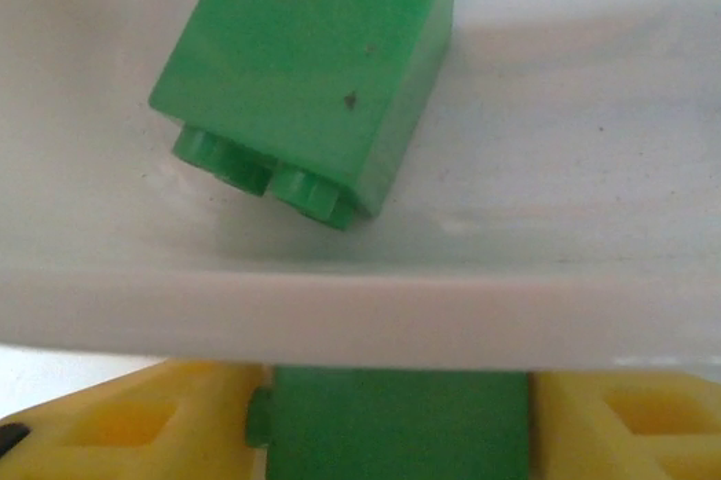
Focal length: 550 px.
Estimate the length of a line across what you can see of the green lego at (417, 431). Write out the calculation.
Actual size: about 3.9 cm
Opposite edges: (248, 427), (528, 434)
Apparent size = sqrt((528 - 248)^2 + (434 - 427)^2) = 280 px
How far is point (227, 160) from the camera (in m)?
0.081
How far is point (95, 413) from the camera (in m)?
0.069
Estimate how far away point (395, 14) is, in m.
0.074
